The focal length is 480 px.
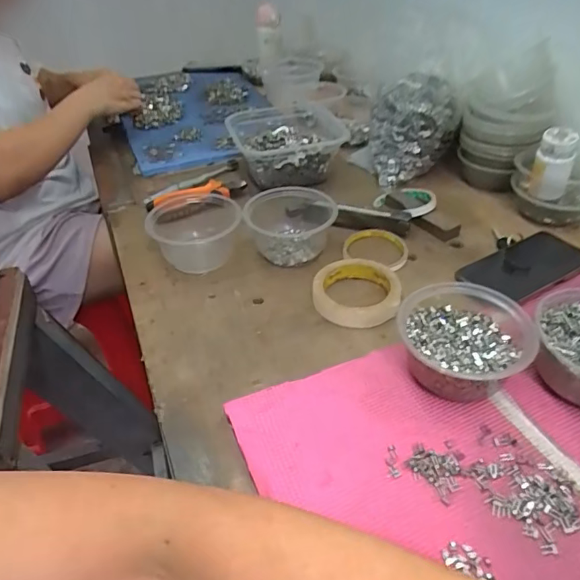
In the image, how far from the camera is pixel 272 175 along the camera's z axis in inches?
29.17

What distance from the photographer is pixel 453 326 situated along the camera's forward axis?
0.46 meters

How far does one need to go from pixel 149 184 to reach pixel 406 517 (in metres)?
0.63

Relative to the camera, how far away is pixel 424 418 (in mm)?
421

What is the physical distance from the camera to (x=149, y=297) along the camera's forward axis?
578 millimetres

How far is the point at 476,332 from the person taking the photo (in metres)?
0.45

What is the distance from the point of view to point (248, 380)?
47.0cm

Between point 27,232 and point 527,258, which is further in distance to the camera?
point 27,232

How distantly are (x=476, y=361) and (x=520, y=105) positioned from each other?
16.70 inches

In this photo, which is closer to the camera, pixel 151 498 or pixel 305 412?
pixel 151 498

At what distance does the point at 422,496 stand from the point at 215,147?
0.66 m

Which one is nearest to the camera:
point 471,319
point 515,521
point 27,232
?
point 515,521

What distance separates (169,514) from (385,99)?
68.7 cm

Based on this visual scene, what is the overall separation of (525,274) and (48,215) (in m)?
0.83

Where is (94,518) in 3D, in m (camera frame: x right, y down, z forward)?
(-0.092, 0.108, 0.227)

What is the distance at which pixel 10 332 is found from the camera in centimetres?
59.9

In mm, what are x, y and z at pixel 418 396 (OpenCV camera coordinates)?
(117, 97, 438)

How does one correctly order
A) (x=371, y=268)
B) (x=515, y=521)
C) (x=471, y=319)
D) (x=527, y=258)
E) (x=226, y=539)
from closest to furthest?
1. (x=226, y=539)
2. (x=515, y=521)
3. (x=471, y=319)
4. (x=371, y=268)
5. (x=527, y=258)

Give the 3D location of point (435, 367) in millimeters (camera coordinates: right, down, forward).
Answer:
(122, 64, 402)

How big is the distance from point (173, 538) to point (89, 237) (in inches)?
32.12

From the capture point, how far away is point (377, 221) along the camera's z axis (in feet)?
2.12

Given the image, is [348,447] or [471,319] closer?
[348,447]

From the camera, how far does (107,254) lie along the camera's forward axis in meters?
0.92
